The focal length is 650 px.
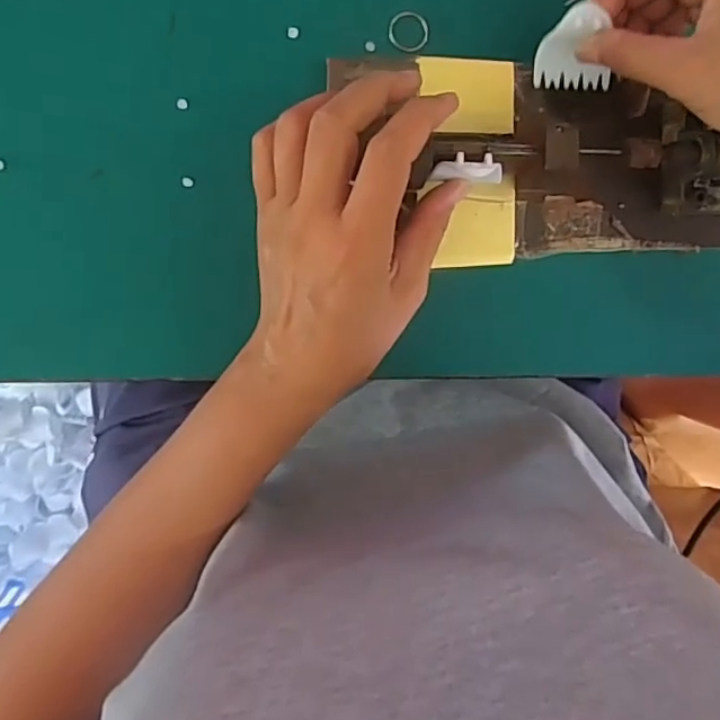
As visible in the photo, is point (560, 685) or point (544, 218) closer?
point (560, 685)

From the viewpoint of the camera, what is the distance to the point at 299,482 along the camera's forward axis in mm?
379

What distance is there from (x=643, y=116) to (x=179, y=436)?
0.29m

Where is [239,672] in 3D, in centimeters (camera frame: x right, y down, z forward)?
(-3.5, 9.4, 23.3)

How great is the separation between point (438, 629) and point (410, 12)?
27.9 centimetres

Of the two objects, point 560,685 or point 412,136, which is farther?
point 412,136

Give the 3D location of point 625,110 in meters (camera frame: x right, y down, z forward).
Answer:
(0.146, -0.136, 0.322)

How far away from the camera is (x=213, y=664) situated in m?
0.23

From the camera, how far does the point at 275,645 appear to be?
23.9 cm

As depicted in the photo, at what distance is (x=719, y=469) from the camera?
844 millimetres

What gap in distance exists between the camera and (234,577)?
28.0 centimetres

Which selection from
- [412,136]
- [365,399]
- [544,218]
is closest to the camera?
[412,136]

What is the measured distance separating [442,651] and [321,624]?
4.2 cm

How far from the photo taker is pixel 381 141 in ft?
0.82

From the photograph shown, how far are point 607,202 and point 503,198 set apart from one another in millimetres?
60

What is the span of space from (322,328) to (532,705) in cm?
15.7

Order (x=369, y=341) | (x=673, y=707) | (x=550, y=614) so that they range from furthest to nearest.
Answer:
(x=369, y=341), (x=550, y=614), (x=673, y=707)

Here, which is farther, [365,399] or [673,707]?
[365,399]

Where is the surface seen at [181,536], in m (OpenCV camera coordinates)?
(-0.077, 0.075, 0.326)

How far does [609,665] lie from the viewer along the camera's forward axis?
0.688ft

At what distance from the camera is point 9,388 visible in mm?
897

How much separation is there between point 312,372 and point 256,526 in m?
0.08

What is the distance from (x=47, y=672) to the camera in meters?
0.33
